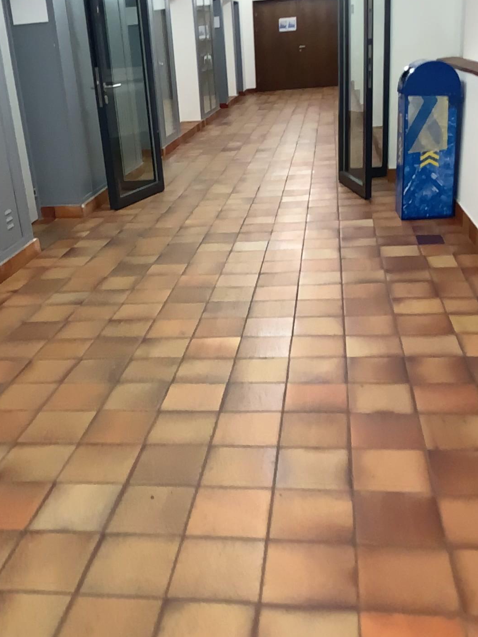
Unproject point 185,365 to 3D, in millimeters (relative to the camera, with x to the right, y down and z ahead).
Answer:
(-238, 212, 3221)

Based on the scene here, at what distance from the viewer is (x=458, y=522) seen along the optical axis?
2.12m

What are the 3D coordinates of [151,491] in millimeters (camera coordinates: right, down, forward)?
(-284, 564, 2339)

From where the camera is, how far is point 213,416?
9.12ft

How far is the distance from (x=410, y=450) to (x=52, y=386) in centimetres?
153

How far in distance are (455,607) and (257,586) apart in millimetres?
493

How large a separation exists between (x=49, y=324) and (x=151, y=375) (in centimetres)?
93

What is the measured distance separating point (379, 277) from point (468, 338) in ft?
3.13

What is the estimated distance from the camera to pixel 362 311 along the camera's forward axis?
3.70 meters

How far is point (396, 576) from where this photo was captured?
1.92 meters

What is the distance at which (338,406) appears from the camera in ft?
9.20

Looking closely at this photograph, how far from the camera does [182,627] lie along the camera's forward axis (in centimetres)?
178

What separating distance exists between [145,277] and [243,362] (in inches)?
55.9

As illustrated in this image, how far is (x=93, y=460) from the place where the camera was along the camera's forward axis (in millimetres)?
2539

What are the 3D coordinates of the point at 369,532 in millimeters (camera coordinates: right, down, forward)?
(375, 616, 2096)

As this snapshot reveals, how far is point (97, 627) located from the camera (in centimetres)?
179

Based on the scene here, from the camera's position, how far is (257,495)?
7.51 feet
